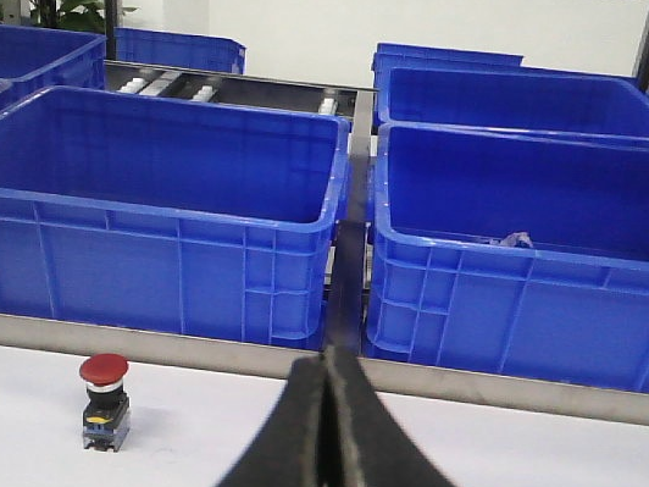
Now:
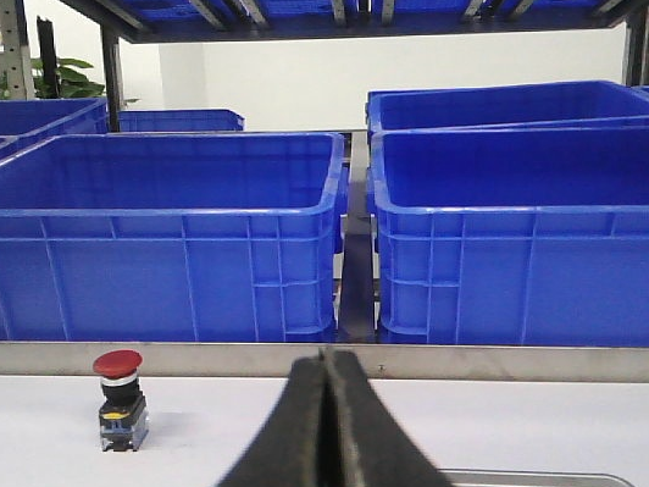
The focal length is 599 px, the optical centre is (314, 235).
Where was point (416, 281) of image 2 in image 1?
[406, 303]
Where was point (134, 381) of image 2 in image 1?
[119, 388]
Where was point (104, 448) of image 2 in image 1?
[85, 446]
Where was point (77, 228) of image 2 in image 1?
[70, 216]
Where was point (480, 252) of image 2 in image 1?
[472, 285]
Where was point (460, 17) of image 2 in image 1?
out of view
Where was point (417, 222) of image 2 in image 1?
[415, 252]
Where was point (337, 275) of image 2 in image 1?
[327, 270]
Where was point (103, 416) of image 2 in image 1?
[86, 419]
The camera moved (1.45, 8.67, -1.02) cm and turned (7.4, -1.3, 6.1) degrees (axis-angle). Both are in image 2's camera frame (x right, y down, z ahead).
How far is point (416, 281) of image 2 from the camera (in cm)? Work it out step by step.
Match in image 1: (406, 303)
Lens distortion: small
Without the rotation = (406, 303) rotated by (-7.4, 1.3, -6.1) degrees = (433, 372)
Disparity in y = 372 - 281 = 91 px
Pixels from centre = 372 - 235 = 137 px
Depth = (focal length × move down - pixels from centre × move ahead) / disparity = (599 × 8.67 - 137 × (-1.02)) / 91 = (5193.33 - (-139.74)) / 91 = 5333.07 / 91 = 58.6 cm
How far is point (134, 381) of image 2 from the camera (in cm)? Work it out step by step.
Match in image 1: (119, 388)
Lens distortion: small
Without the rotation = (119, 388) rotated by (-7.4, 1.3, -6.1) degrees = (148, 493)
Disparity in y = 493 - 381 = 112 px
Pixels from centre = 493 - 235 = 258 px
Depth = (focal length × move down - pixels from centre × move ahead) / disparity = (599 × 8.67 - 258 × (-1.02)) / 112 = (5193.33 - (-263.16)) / 112 = 5456.49 / 112 = 48.7 cm
